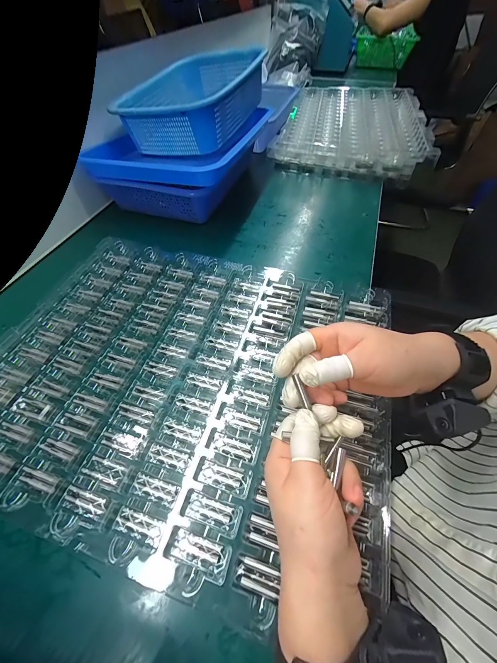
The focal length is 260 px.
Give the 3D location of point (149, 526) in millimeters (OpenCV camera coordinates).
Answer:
(-92, 180, 244)

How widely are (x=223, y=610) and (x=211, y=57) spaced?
970 millimetres

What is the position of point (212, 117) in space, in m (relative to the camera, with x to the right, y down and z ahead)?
(-0.063, -0.374, 0.462)

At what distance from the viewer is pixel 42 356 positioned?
0.36 m

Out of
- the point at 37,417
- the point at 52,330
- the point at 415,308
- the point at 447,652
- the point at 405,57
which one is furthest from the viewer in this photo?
the point at 405,57

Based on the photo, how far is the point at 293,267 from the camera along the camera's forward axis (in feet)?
1.52

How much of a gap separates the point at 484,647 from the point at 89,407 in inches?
15.74

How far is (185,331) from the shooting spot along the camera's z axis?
37.5 cm

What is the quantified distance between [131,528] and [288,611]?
0.16 meters

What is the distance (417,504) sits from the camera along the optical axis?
1.017ft

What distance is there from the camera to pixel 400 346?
0.22 m

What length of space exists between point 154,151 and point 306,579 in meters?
0.67

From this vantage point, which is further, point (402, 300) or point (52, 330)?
point (402, 300)

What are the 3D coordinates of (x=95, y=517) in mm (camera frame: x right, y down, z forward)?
(-143, 175, 248)

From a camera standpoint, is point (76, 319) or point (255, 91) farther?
point (255, 91)

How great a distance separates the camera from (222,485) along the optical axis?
0.26 m

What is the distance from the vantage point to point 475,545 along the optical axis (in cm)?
23.7

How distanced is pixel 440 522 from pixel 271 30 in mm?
1754

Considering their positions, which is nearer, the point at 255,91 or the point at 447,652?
the point at 447,652

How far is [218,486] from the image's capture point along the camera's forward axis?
262 millimetres

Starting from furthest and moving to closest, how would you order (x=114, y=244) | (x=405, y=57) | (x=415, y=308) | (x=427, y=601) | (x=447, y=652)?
(x=405, y=57)
(x=415, y=308)
(x=114, y=244)
(x=427, y=601)
(x=447, y=652)

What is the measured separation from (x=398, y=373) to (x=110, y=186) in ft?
1.95

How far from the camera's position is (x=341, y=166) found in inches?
25.16
